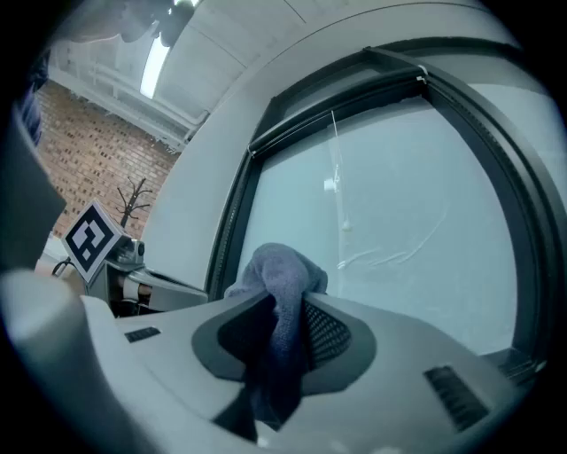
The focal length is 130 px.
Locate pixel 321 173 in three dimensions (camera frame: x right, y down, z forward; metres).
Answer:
(0.113, -0.159, 0.388)

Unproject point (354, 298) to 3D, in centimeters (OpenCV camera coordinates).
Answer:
(13.5, 14.1, 22.0)

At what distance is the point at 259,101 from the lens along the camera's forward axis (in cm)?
82.9

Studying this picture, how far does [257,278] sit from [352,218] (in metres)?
0.251

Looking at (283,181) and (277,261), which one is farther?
(283,181)

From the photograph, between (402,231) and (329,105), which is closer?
(402,231)

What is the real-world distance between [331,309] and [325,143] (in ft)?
1.628

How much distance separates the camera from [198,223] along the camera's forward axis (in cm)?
49.6

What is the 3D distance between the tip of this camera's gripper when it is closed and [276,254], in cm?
2.8

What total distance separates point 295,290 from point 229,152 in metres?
0.748

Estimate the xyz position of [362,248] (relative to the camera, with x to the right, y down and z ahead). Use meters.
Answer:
(0.156, 0.047, 0.243)

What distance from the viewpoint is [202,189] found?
20.53 inches

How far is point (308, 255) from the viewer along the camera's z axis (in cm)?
33.0

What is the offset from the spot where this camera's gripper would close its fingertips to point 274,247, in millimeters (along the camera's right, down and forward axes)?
(-2, -33, 7)

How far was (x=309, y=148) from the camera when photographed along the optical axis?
0.468 meters

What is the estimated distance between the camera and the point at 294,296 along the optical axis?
92mm

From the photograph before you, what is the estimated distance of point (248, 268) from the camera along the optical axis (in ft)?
0.378

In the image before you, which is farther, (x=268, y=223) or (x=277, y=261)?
(x=268, y=223)

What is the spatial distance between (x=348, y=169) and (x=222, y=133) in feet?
2.246

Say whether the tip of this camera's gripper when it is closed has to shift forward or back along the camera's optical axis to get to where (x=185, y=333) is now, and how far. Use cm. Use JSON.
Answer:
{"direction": "back", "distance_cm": 6.9}

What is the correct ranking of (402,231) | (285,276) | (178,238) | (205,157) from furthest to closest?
(205,157)
(178,238)
(402,231)
(285,276)

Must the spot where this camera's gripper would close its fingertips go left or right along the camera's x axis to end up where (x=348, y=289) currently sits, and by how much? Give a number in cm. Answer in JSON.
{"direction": "right", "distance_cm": 13.4}

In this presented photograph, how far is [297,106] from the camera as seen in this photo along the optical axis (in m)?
0.891

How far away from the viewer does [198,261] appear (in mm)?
472

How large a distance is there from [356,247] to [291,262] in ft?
0.669

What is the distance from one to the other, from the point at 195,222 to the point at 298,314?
55.1 centimetres

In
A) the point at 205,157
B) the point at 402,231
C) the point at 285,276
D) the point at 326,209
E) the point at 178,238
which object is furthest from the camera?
the point at 205,157
